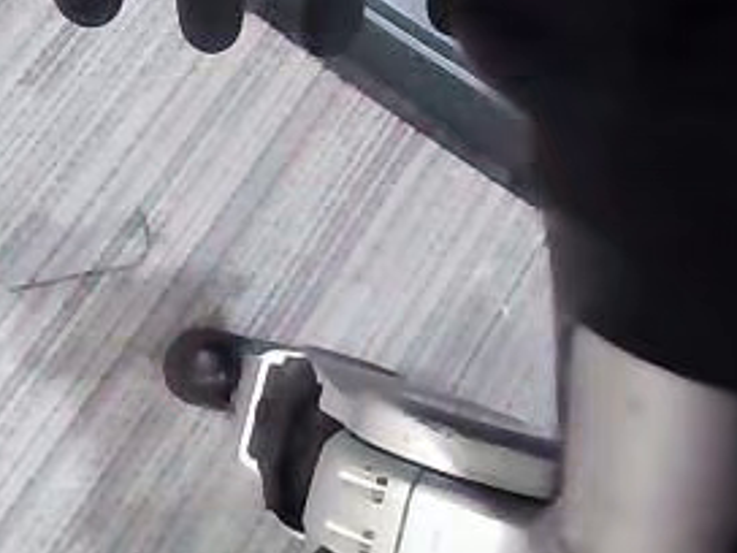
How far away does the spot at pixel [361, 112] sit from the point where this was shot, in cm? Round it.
I'd say 61 cm.

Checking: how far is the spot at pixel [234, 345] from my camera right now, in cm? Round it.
Estimated at 56 cm.

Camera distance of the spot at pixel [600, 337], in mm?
Around 89 mm.

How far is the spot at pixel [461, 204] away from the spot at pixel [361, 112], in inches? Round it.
I get 4 in.

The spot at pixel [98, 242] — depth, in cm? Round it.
Approximately 56 cm.

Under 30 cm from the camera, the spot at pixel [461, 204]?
no

